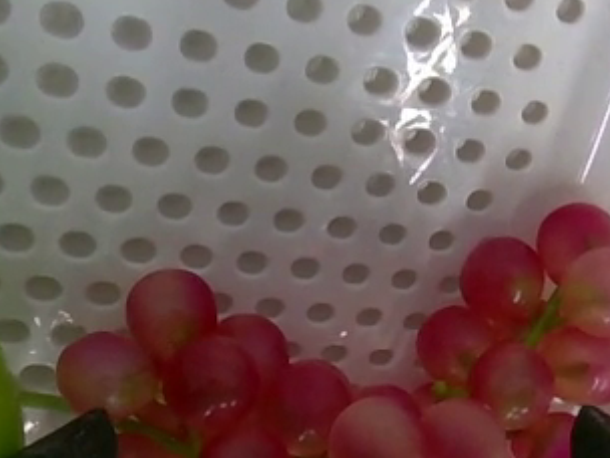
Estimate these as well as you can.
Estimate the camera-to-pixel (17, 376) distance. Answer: 170 millimetres
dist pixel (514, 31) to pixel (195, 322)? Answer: 86 millimetres
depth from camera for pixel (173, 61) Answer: 150 millimetres
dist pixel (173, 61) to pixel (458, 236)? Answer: 71 millimetres
